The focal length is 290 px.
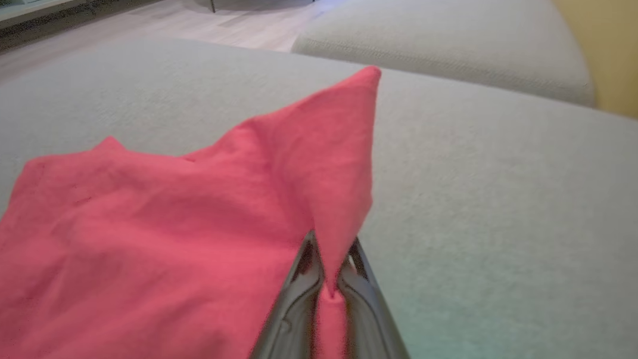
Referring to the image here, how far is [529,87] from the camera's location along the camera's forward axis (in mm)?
472

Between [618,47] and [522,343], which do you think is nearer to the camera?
[522,343]

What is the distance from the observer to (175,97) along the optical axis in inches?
11.74

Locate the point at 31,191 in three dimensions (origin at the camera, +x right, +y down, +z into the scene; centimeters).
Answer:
(-15.7, 0.6, 15.8)

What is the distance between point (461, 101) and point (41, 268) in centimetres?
33.4

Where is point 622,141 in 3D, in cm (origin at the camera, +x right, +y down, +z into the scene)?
(26.7, -3.5, 24.8)

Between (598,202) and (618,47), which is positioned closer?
(598,202)

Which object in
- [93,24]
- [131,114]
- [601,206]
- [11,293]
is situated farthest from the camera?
[93,24]

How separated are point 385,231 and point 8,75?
1.929 meters

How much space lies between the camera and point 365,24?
1.924ft

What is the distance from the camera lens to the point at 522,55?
0.498 metres

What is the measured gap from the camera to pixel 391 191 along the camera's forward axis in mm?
192

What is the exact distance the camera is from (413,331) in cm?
12.9

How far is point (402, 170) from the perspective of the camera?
0.207 m

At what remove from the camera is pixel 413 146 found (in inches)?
8.99

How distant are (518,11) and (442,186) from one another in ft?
2.440

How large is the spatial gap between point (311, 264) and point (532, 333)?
0.117 metres
